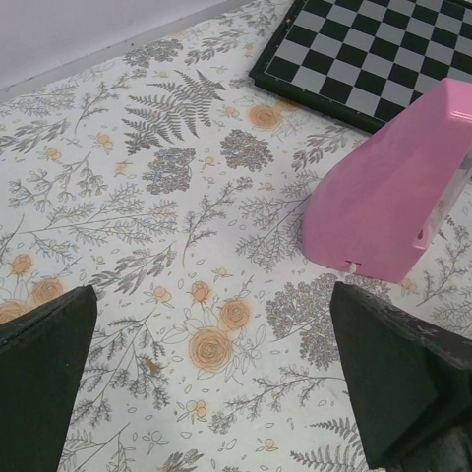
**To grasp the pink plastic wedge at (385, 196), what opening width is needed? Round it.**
~3in

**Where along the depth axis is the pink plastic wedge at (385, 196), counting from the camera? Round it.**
~13in

